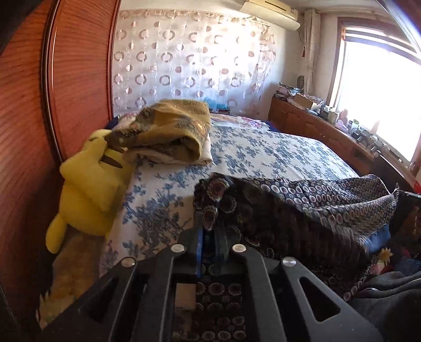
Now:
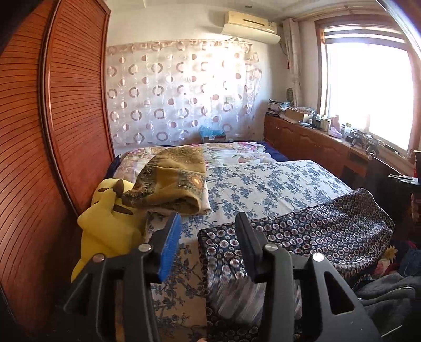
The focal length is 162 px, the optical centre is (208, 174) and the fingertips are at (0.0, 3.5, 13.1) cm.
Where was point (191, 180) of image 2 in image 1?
[194, 123]
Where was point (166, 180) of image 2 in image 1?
[164, 121]
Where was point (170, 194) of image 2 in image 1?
[167, 132]
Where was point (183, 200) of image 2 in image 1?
[181, 143]
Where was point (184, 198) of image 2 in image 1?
[183, 140]
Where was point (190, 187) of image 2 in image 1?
[192, 129]
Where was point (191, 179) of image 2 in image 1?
[194, 122]
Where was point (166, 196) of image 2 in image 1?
[162, 134]
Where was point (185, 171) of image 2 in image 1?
[188, 116]
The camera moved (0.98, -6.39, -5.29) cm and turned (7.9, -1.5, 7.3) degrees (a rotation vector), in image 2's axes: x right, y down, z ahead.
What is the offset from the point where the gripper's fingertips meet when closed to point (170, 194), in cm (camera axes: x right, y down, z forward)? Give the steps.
In image 1: (167, 132)
Lens distortion: small
With the camera's turn undone = (167, 132) rotated by (-7.9, 1.5, -7.3) degrees = (169, 160)
Shift in y = 160 − 194 = -34 px
Pixels from centre = 160 − 174 = -14 px
Depth = (focal length × move down − pixels from centre × move ahead) / shift = (162 × (-6.39) − (-14) × (-5.29)) / (-34) = (-1035.18 − 74.06) / (-34) = -1109.24 / (-34) = 32.6 cm
Right of the camera ≈ -8.0 cm
Down from the camera ≈ 4.0 cm
Offset = (right, down, depth) − fingertips = (-8.0, 4.0, 32.6) − (0.0, 3.5, 13.1) = (-8.0, 0.5, 19.5) cm
Would the fingertips close on that exact spot? no
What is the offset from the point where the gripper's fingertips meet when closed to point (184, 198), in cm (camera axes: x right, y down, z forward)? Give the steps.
In image 1: (183, 140)
Lens distortion: small
With the camera's turn undone = (183, 140) rotated by (-7.9, 1.5, -7.3) degrees = (185, 166)
Shift in y = 166 − 198 = -32 px
Pixels from centre = 166 − 174 = -8 px
Depth = (focal length × move down − pixels from centre × move ahead) / shift = (162 × (-6.39) − (-8) × (-5.29)) / (-32) = (-1035.18 − 42.32) / (-32) = -1077.5 / (-32) = 33.7 cm
Right of the camera = (x − centre x) × depth / focal length = (184 − 208) × 33.7 / 162 = -5.0 cm
Down from the camera = (y − centre y) × depth / focal length = (198 − 174) × 33.7 / 162 = 5.0 cm
Offset = (right, down, depth) − fingertips = (-5.0, 5.0, 33.7) − (0.0, 3.5, 13.1) = (-5.0, 1.5, 20.6) cm
Would the fingertips close on that exact spot? no
